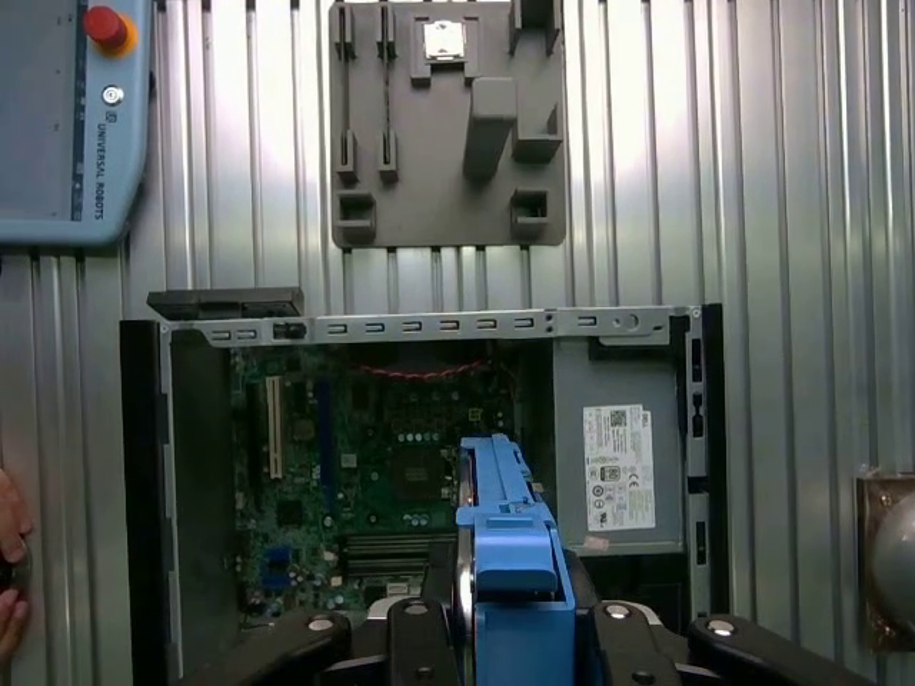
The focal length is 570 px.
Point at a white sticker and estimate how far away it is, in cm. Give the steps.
Location: (619, 465)
Opposite edges: (616, 406), (621, 529)
Apparent size = sqrt((621 - 616)^2 + (529 - 406)^2) = 123 px
Actual size ≈ 7.7 cm
Depth = focal length * actual size / apparent size = 570 * 7.7 / 123 = 35.7 cm
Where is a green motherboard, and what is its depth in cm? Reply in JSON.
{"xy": [372, 459], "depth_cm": 49.0}
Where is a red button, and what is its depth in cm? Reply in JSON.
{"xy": [105, 26], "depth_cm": 44.8}
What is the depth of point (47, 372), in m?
0.501
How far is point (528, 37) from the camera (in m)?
0.504
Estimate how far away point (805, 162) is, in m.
0.520
